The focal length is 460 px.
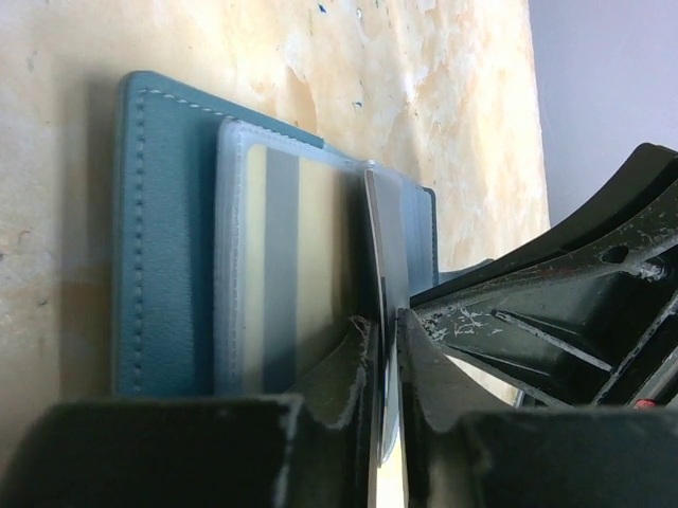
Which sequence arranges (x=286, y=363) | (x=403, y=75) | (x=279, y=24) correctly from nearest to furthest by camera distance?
1. (x=286, y=363)
2. (x=279, y=24)
3. (x=403, y=75)

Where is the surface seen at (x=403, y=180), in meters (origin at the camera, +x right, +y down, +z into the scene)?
(0.025, -0.028, 0.173)

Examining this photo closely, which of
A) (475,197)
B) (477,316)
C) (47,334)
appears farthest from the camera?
(475,197)

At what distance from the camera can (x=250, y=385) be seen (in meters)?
0.101

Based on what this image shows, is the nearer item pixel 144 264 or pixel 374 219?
pixel 144 264

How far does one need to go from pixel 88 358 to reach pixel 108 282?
15 mm

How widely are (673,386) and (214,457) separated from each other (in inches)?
6.89

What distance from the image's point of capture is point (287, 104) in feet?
0.455

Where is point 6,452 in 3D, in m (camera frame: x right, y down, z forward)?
(-0.023, 0.014, 0.034)

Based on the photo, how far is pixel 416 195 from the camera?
0.182 metres

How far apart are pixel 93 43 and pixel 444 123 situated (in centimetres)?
18.9

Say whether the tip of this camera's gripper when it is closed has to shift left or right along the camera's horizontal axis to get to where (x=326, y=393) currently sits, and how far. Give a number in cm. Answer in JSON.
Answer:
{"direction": "left", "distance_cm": 1.9}

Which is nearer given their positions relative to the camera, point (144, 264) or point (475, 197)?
point (144, 264)

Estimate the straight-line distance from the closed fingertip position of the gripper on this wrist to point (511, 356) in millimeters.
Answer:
65

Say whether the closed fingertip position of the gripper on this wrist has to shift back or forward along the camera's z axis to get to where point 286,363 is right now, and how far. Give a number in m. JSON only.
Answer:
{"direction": "back", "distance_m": 0.038}

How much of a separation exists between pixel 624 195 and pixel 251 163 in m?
0.139

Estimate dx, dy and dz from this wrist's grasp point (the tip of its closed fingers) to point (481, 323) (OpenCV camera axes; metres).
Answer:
(0.038, 0.007, 0.023)

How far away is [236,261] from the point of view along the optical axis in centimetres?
9.8

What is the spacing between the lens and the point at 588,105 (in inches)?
20.25

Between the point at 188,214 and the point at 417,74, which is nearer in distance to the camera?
the point at 188,214

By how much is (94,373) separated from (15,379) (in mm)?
13

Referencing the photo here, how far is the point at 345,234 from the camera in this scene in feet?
0.436

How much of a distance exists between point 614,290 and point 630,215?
29mm

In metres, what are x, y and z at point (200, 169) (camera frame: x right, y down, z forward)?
(-0.028, -0.018, 0.099)

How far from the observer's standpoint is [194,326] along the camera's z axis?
96mm

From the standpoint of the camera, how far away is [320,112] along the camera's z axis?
0.500 ft

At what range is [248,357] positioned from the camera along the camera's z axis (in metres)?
0.100
